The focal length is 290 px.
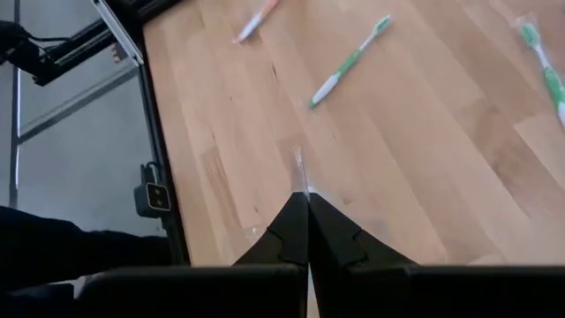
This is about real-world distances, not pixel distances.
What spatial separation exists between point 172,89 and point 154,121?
0.233 ft

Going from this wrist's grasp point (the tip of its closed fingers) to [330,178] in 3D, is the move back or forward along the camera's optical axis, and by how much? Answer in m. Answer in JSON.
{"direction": "forward", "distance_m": 0.292}

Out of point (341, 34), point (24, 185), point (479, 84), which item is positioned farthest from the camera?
point (24, 185)

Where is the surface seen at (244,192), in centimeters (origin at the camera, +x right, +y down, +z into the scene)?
(-5.6, 5.3, 43.6)

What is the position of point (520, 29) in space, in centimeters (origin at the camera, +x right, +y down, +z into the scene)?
(32.2, -17.1, 38.2)

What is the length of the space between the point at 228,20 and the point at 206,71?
0.116 meters

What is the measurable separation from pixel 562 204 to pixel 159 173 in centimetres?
54.6

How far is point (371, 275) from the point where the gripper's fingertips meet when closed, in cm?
5.8

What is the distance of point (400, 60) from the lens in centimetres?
42.2

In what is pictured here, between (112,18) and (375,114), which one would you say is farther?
(112,18)

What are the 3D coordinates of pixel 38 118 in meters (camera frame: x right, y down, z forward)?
(-1.749, -0.275, 2.045)

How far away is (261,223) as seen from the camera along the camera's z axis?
0.412 m

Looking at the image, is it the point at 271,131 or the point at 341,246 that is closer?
the point at 341,246

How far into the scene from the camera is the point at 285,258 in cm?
6.1

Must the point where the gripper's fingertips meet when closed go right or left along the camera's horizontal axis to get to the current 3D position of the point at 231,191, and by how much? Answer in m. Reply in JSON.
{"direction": "left", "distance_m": 0.087}

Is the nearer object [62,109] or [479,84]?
[479,84]

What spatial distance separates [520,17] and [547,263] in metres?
0.318

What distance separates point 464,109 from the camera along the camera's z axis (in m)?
0.373

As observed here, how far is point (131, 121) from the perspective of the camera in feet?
5.696

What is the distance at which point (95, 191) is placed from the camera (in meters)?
1.659

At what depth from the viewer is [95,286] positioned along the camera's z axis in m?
0.035

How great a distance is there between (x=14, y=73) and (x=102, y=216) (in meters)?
1.728

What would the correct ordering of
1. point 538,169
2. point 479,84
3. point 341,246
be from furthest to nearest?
point 479,84, point 538,169, point 341,246

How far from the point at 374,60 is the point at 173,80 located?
37.2 centimetres

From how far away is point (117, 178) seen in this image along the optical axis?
64.28 inches

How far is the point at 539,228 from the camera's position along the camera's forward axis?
0.312 meters

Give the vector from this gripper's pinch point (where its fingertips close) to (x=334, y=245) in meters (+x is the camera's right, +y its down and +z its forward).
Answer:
(0.002, 0.003, -0.040)
